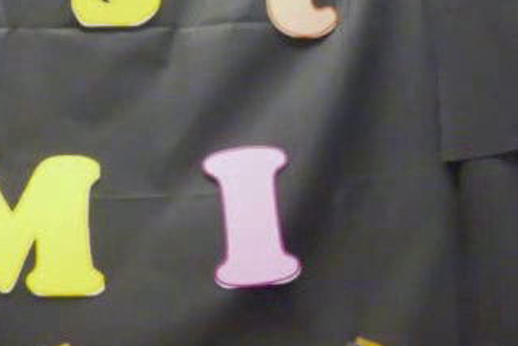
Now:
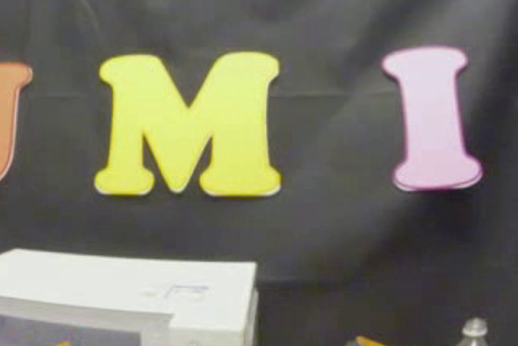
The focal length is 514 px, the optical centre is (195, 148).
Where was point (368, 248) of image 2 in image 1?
[192, 342]
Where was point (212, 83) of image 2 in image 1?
[34, 186]
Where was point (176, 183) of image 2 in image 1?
[3, 284]
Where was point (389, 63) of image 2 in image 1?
[210, 164]
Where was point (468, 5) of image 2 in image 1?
[292, 100]
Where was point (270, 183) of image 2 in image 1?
[94, 284]
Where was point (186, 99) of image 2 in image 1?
[9, 202]
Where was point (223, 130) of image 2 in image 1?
[46, 233]
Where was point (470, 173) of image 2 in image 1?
[289, 270]
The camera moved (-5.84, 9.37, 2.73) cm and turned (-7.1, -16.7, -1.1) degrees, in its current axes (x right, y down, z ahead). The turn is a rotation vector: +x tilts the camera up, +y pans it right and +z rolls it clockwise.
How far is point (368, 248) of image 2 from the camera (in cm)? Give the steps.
Match in image 1: (192, 342)
Lens distortion: too large to triangulate
Estimated depth ≈ 86.0 cm
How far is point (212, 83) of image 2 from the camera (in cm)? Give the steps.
Match in image 1: (34, 186)
Lens distortion: too large to triangulate
Estimated depth ≈ 95.8 cm
